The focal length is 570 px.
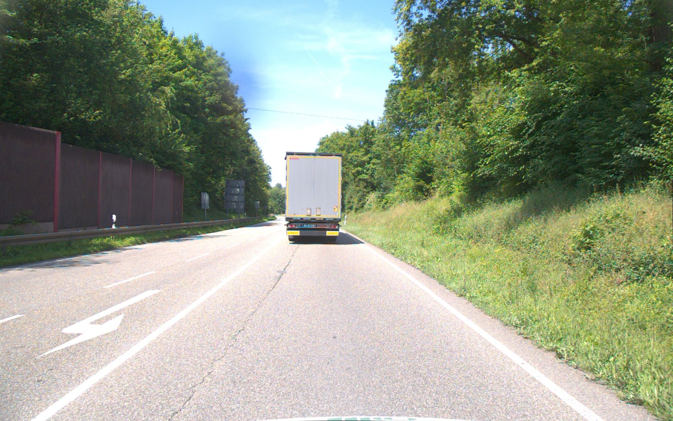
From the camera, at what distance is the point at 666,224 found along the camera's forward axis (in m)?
9.91

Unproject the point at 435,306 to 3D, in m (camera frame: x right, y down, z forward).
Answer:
(1.49, 1.51, 9.00)

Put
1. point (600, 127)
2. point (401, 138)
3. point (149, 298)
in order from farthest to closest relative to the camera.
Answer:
point (401, 138)
point (600, 127)
point (149, 298)

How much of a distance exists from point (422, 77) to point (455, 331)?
629 inches

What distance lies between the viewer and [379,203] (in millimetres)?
60506

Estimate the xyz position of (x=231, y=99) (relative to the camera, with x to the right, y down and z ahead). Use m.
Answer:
(-11.00, -10.13, 56.07)

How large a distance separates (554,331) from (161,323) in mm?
5010

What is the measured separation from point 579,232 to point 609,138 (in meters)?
4.76

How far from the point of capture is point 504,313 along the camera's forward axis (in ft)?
27.1

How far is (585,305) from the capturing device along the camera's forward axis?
8988 millimetres

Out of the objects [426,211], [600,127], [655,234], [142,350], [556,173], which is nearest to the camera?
[142,350]

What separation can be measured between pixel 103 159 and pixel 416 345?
81.5 feet

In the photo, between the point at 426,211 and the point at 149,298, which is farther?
the point at 426,211

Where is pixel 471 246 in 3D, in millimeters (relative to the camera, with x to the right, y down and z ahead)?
(4212, 1236, 18422)

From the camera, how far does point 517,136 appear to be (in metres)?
20.2

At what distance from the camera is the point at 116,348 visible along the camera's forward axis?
6.09 m

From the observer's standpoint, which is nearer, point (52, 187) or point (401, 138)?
point (52, 187)

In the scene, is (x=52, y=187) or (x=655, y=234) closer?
(x=655, y=234)

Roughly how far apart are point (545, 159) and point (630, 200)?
22.8ft

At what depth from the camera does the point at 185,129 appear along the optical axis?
45688mm

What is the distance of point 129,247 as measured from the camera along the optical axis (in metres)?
23.7

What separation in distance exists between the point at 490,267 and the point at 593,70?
735 centimetres

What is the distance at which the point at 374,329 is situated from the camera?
7.26m
